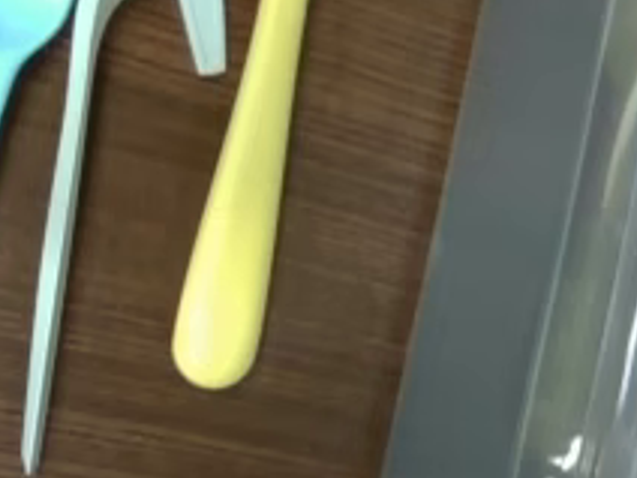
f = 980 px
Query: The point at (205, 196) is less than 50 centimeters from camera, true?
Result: Yes
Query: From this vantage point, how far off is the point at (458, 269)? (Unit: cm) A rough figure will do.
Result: 27 centimeters
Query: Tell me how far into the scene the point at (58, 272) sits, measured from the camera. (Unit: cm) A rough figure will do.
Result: 23 centimeters
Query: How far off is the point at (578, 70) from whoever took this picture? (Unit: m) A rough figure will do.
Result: 0.29 meters
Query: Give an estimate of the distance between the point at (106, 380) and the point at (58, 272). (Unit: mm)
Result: 30 millimeters
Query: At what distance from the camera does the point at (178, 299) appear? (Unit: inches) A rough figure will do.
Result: 10 inches
